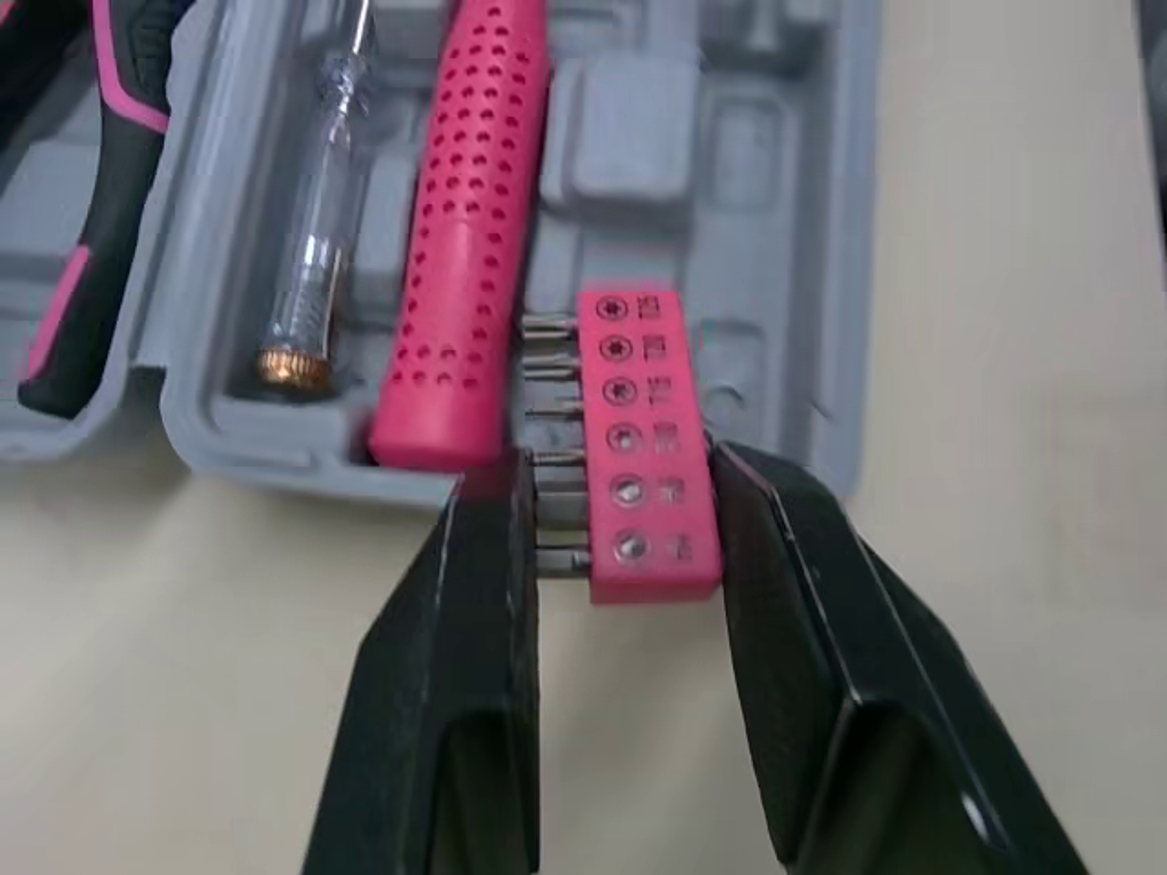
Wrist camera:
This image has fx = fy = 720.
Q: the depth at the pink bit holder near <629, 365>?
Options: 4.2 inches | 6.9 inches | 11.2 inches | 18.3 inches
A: 4.2 inches
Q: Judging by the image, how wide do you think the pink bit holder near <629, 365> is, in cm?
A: 1.7 centimetres
